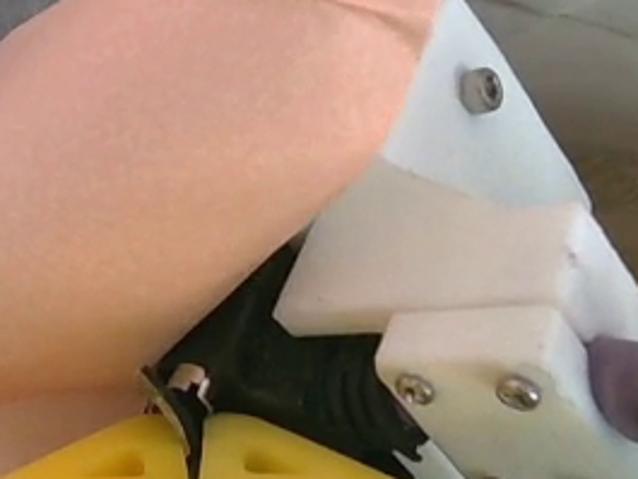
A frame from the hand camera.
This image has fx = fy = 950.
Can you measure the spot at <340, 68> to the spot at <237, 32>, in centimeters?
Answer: 0.9 centimetres
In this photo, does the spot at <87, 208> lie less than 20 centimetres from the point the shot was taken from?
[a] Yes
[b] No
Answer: a
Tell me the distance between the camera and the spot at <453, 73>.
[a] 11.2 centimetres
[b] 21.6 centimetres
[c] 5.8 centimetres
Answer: a
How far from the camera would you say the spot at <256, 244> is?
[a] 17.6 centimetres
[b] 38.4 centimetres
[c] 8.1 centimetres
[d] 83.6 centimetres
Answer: c
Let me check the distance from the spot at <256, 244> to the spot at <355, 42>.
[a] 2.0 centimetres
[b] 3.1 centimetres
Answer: a
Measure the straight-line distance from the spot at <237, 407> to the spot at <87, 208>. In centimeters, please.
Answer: 2.6 centimetres
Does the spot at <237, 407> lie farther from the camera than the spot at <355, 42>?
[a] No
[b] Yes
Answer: b
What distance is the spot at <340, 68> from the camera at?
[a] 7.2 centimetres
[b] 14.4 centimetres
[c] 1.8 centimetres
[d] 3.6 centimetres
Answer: a
